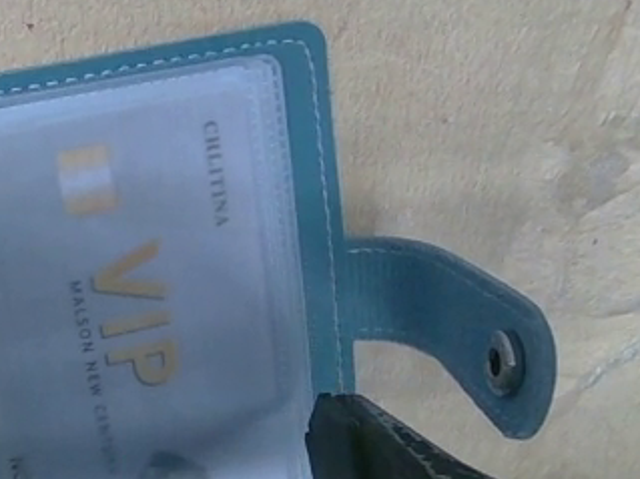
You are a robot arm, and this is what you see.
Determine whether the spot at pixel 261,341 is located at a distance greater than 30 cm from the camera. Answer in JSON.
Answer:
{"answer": false}
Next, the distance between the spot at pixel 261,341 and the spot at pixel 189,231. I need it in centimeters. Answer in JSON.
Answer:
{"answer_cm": 2.6}
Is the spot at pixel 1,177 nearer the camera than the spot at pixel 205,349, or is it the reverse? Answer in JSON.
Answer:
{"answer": "spot at pixel 1,177"}
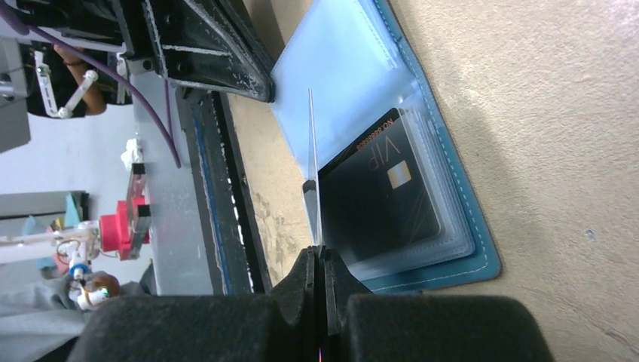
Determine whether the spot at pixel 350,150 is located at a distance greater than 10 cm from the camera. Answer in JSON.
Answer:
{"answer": true}
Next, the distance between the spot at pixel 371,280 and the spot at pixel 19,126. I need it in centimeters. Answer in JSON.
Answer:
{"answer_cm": 153.9}
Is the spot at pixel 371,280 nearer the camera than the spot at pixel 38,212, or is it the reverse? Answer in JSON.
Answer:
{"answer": "spot at pixel 371,280"}
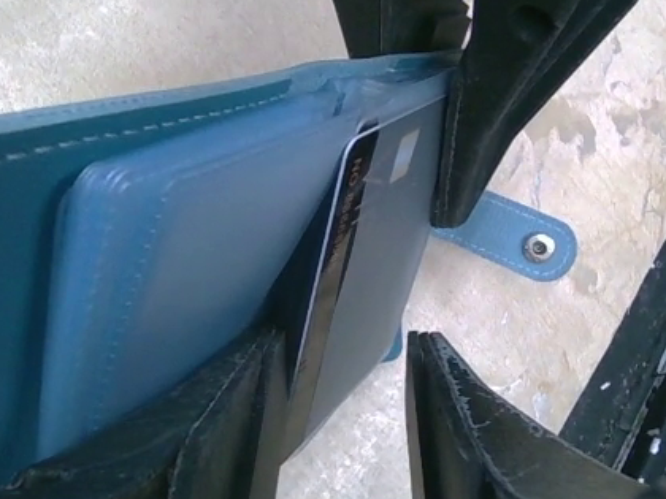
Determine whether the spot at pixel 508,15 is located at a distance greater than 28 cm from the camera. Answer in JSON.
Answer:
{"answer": false}
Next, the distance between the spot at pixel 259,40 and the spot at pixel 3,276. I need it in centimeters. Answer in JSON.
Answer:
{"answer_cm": 17.7}
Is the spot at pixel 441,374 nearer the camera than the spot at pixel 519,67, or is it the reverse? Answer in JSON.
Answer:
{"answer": "spot at pixel 441,374"}
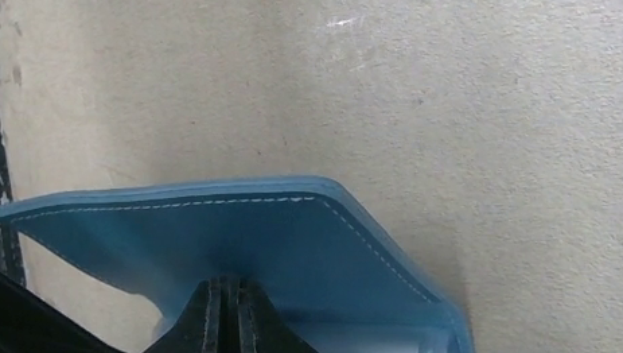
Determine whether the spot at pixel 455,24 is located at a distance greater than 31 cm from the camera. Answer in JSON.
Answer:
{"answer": false}
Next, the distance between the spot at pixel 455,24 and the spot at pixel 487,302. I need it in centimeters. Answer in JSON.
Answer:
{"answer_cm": 7.1}
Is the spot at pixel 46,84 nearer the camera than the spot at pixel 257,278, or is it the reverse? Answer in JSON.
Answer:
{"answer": "spot at pixel 257,278"}
